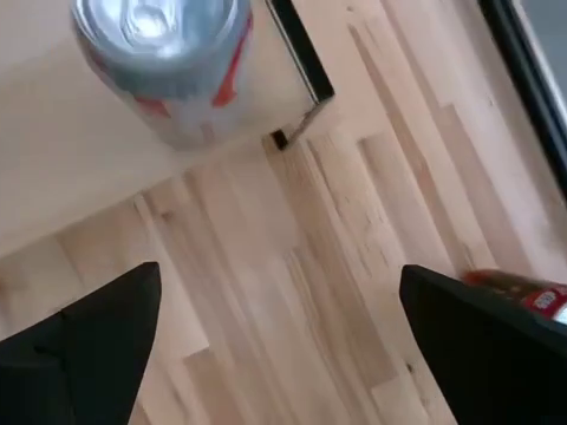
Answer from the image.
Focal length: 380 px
<question>From the camera's viewpoint, is point [124, 161] closer in than point [403, 154]? (Y/N)</question>
<answer>Y</answer>
<question>How far would I have to move to get from point [167, 159] to point [285, 171] in a straight line? I need it in centimeters.</question>
<answer>17.4 cm</answer>
<question>Give me the depth of point [549, 385]. I need it in centimeters.</question>
<answer>6.4 cm</answer>
<question>Which object lies further away from the lens, point [359, 387] or point [167, 159]?</question>
<answer>point [359, 387]</answer>
<question>Give me the range from the camera to point [468, 190]. I need it in centimeters.</question>
<answer>41.9 cm</answer>
<question>Depth reading at point [285, 171]? I need it in centimeters.</question>
<answer>39.7 cm</answer>
<question>Distance, point [468, 190] to point [403, 154]? I need it in centimeters.</question>
<answer>8.0 cm</answer>
